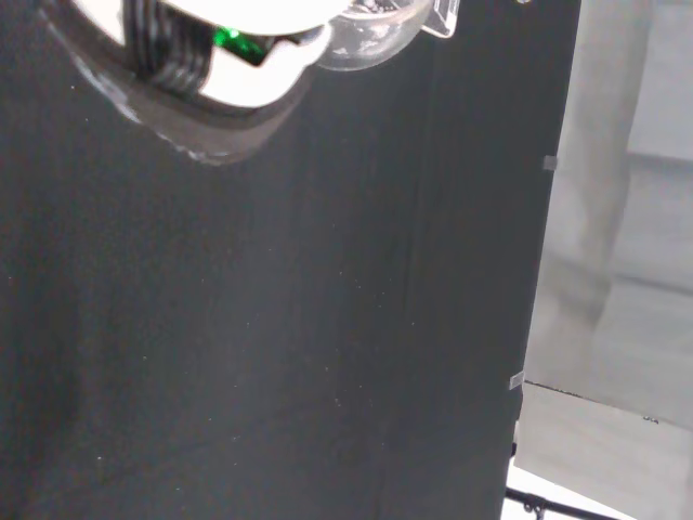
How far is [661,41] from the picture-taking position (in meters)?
1.00

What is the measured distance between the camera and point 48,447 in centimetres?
36.7

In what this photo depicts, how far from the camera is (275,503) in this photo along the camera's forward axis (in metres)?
0.54

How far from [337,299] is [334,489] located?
0.18 metres

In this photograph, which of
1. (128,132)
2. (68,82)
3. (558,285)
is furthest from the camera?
(558,285)

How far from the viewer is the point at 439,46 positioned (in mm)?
592

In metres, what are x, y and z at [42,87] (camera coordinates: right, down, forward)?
(-0.150, -0.085, 0.326)

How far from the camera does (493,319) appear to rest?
2.622 feet

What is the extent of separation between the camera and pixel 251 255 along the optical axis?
0.46m

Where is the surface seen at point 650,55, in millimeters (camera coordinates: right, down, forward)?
(456, -312, 1013)

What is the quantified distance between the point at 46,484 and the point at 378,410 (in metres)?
0.33

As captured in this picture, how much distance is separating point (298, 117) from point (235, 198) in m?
0.08

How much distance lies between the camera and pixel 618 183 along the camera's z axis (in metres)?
1.05

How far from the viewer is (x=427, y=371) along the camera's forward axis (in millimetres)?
693

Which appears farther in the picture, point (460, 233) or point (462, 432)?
point (462, 432)

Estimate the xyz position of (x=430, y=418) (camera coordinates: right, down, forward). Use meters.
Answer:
(0.088, 0.172, 0.721)

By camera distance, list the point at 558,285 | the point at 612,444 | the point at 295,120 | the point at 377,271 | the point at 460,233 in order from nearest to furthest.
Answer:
the point at 295,120 < the point at 377,271 < the point at 460,233 < the point at 558,285 < the point at 612,444

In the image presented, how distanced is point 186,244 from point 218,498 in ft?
0.64

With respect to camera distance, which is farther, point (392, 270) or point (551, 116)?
point (551, 116)

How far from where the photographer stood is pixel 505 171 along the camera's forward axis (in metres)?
0.74

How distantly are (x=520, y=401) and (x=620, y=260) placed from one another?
313 mm

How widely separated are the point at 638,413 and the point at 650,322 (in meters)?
0.15

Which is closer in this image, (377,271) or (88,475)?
(88,475)
